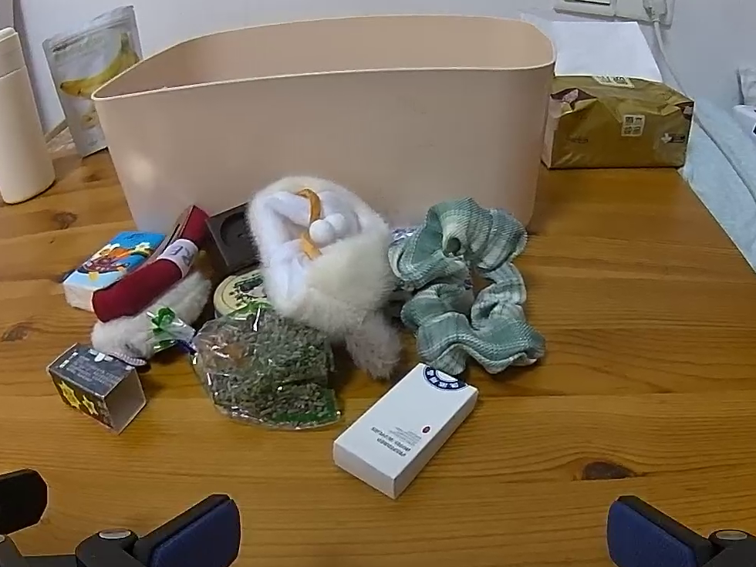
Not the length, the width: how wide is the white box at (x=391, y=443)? Approx. 3.3 cm
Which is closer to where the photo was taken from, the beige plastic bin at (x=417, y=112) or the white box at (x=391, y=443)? The white box
